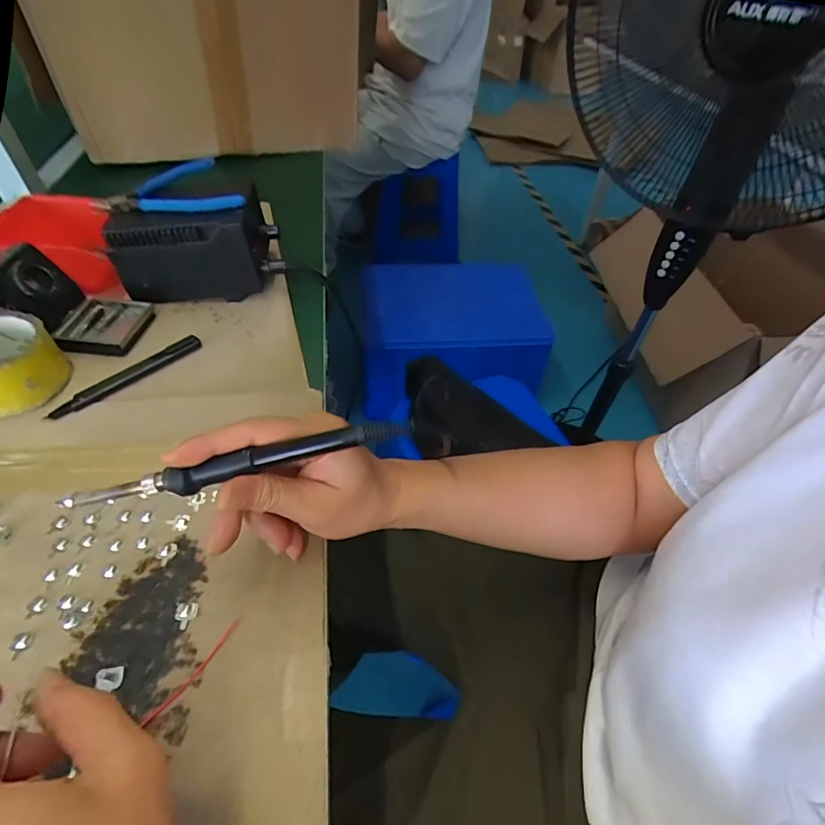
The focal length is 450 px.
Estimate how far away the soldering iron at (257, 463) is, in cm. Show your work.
Opposite edges: (68, 507), (392, 423)
Actual size parallel to the image plane: about 19.0 cm
Apparent size = sqrt((392 - 68)^2 + (507 - 423)^2) = 335 px
Distance = focal length * actual size / apparent size = 450 * 19.0 / 335 = 25.5 cm
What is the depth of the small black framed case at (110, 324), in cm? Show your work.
Opposite edges: (53, 337), (153, 307)
Actual size parallel to the image plane: about 10.5 cm
Apparent size = sqrt((153 - 53)^2 + (337 - 307)^2) = 104 px
Distance = focal length * actual size / apparent size = 450 * 10.5 / 104 = 45.4 cm
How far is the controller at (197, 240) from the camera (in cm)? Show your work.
Opposite edges: (103, 237), (272, 237)
Actual size parallel to the image plane: about 18.6 cm
Apparent size = 272 - 103 = 169 px
Distance = focal length * actual size / apparent size = 450 * 18.6 / 169 = 49.5 cm
